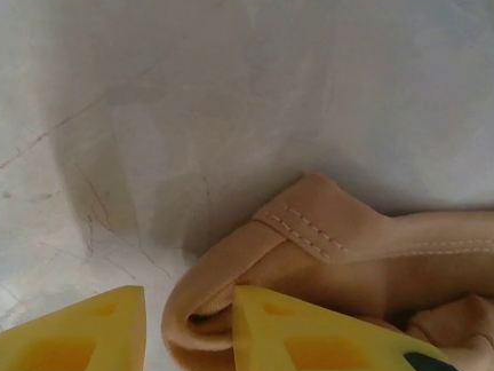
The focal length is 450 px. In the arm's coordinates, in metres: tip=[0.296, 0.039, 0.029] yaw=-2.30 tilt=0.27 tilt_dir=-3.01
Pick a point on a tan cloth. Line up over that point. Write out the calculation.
Tan cloth: pixel (464, 279)
Where the gripper would land: (188, 303)
Error right in the image ~ 0.072 m
Error up in the image ~ -0.013 m (measured in the arm's xy plane; from this camera angle, the point appears above the landing spot)
Image right, in the arm's axes = (cos(yaw), sin(yaw)) = (cos(-2.30), sin(-2.30)) = (-0.666, -0.746)
Image up, in the arm's axes = (-sin(yaw), cos(yaw)) = (0.746, -0.666)
Move = error right * image right + error up * image up = 0.072 * (-0.666, -0.746) + (-0.013) * (0.746, -0.666) = (-0.058, -0.045) m
Target = tip + move = (0.296, 0.039) + (-0.058, -0.045) = (0.238, -0.006) m
Length of the move = sqrt((-0.058)**2 + (-0.045)**2) = 0.073 m
Lined up before moving (within 0.02 m)? 0.073 >= 0.02, so no
